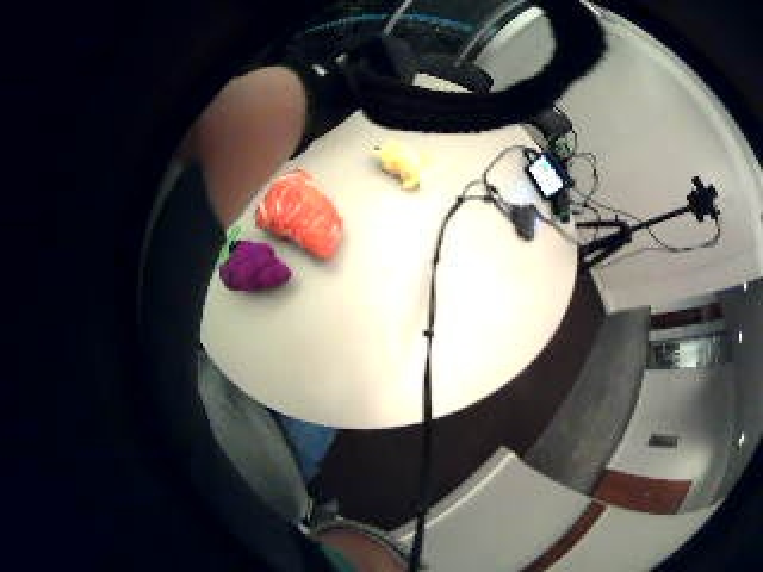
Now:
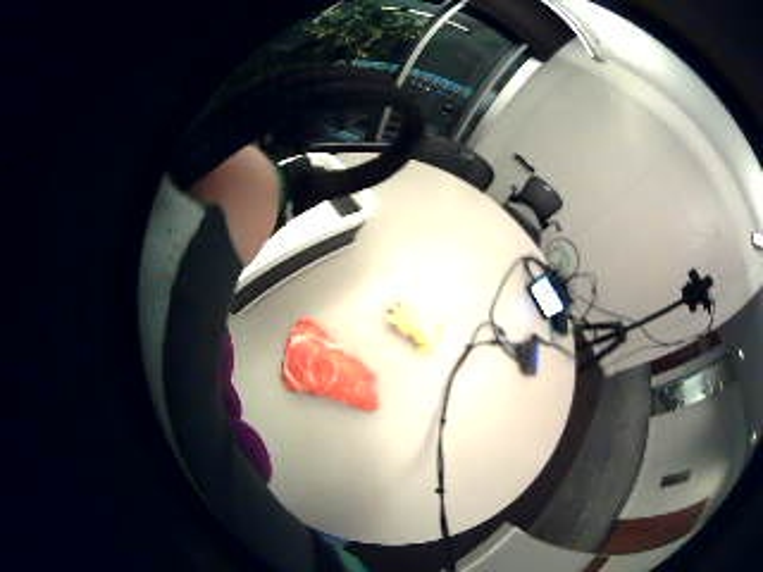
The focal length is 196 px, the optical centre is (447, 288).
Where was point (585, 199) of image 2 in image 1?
[594, 129]
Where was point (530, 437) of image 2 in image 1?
[528, 307]
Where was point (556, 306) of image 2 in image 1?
[556, 184]
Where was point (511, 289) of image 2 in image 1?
[508, 165]
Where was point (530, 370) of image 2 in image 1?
[527, 235]
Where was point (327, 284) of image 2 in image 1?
[327, 142]
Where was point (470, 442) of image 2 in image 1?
[458, 288]
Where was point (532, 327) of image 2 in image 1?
[529, 201]
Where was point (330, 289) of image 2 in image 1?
[328, 144]
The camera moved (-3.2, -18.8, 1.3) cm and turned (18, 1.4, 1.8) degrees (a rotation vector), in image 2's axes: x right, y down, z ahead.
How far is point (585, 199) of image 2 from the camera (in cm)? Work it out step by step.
Match in image 1: (594, 129)
Lens distortion: too large to triangulate
Estimated depth ~ 106.4 cm
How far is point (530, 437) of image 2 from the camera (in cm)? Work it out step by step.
Match in image 1: (528, 307)
Lens distortion: too large to triangulate
Estimated depth ~ 32.3 cm
